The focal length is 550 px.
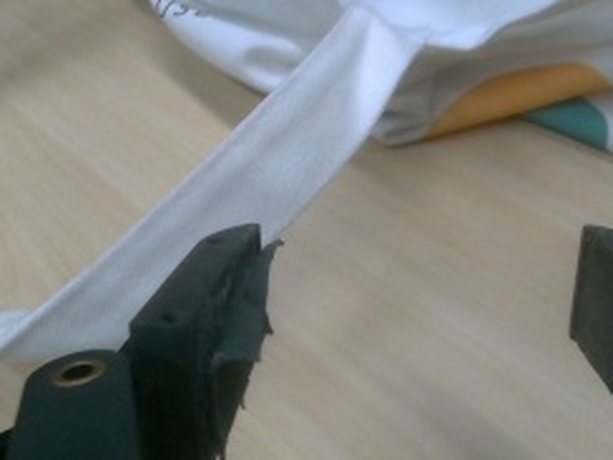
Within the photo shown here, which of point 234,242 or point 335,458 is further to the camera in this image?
point 335,458

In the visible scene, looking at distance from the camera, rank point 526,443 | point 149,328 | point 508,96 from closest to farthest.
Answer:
point 149,328 < point 526,443 < point 508,96

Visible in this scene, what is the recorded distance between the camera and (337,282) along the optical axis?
17.2cm

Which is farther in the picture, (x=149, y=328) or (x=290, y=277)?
(x=290, y=277)

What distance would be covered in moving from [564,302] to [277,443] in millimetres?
91

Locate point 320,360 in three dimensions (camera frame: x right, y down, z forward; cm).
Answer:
(0.4, 3.8, 15.9)

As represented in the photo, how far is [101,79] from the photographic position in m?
0.253

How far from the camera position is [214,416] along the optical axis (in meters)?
0.072

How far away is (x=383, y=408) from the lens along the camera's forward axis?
14.7 cm

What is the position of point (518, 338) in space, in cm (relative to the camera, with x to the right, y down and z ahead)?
(6.1, 3.1, 15.1)

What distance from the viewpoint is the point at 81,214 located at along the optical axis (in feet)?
0.678

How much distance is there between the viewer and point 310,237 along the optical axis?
0.603 ft

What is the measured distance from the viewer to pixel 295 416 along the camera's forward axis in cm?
15.1

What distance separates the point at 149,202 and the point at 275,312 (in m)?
0.068

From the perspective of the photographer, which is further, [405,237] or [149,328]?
[405,237]

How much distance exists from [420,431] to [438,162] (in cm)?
9.4

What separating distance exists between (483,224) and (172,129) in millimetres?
129

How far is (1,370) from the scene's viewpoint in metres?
0.176

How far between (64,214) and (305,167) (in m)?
0.106

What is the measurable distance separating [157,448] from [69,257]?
14.1 cm

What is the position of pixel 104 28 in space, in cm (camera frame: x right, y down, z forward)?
(-9.7, -9.8, 27.7)

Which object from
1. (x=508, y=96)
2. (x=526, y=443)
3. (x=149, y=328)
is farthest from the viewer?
(x=508, y=96)

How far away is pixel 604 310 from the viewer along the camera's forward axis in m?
0.083
